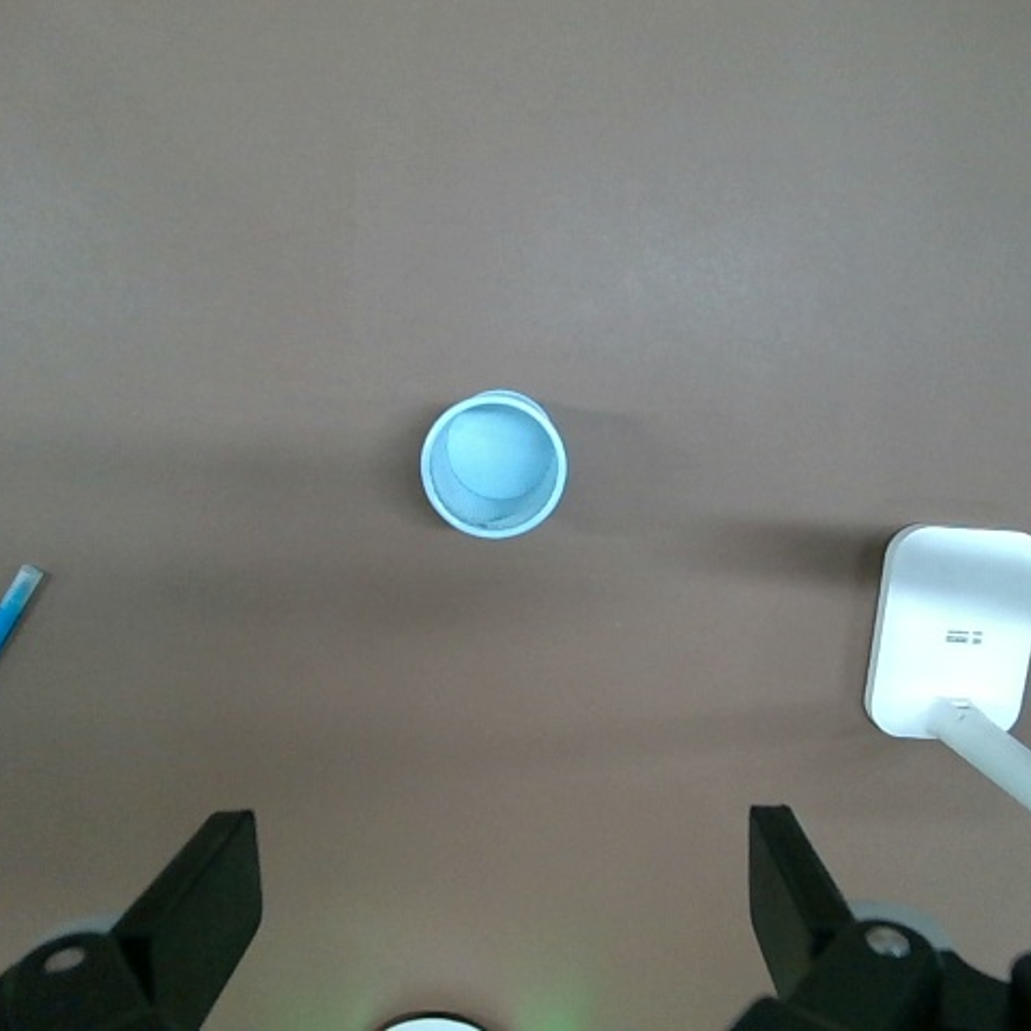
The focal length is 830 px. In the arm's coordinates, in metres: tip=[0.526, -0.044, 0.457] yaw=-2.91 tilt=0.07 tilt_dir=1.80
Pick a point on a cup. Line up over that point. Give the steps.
Cup: pixel (495, 462)
Spot straight below the gripper: (536, 507)
Offset right in the picture: about -0.030 m
Offset up in the picture: about 0.020 m
Picture right, in the arm's axes = (cos(yaw), sin(yaw)) = (cos(-2.91), sin(-2.91)) = (-0.973, -0.230)
Picture up, in the arm's axes = (-sin(yaw), cos(yaw)) = (0.230, -0.973)
Move = offset right * picture right + offset up * picture up = -0.030 * (-0.973, -0.230) + 0.020 * (0.230, -0.973) = (0.034, -0.013) m
New position = tip + move = (0.526, -0.044) + (0.034, -0.013) = (0.560, -0.057) m
Length of the move = sqrt(0.034^2 + (-0.013)^2) = 0.036 m
Lined up already (within 0.02 m)? 0.036 >= 0.02, so no
